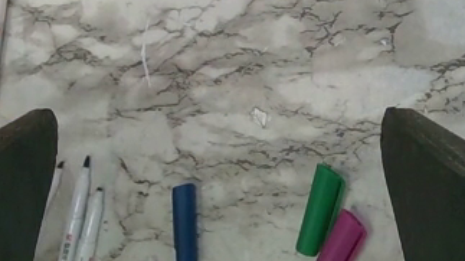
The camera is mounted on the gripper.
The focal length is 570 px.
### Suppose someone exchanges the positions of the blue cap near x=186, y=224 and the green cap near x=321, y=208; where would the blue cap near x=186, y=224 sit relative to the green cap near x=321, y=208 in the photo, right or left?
right

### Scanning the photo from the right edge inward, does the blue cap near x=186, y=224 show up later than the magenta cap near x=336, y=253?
yes

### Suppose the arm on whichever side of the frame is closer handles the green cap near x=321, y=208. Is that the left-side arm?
no

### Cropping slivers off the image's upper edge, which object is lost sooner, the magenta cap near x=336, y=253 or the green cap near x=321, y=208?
the green cap

